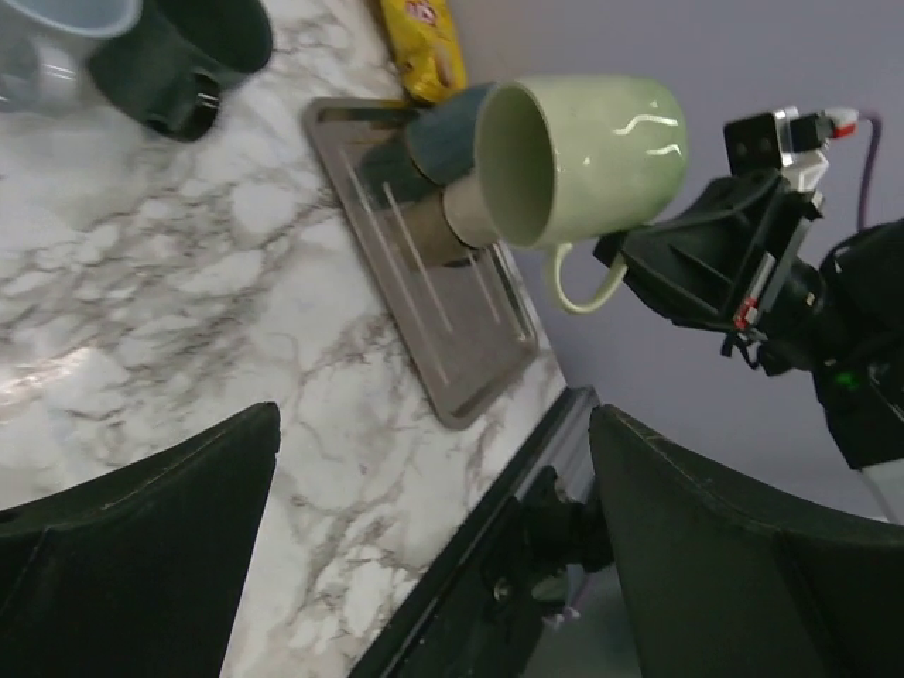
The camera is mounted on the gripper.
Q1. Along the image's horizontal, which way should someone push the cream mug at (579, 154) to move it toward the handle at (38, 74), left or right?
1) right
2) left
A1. 2)

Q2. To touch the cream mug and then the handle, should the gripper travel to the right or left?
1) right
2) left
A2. 2)

